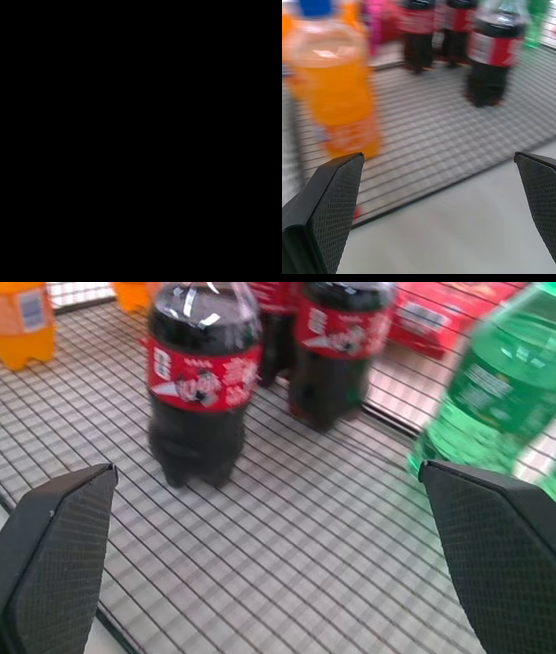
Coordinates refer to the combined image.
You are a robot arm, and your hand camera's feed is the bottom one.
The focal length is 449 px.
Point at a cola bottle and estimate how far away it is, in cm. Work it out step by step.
Location: (206, 351)
Edges: (148, 343), (260, 343)
Apparent size = 260 - 148 = 112 px
Physical size: about 6.0 cm
Depth = focal length * physical size / apparent size = 449 * 6.0 / 112 = 24.1 cm
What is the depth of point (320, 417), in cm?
33.8
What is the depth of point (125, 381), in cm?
38.6
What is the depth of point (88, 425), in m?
0.33
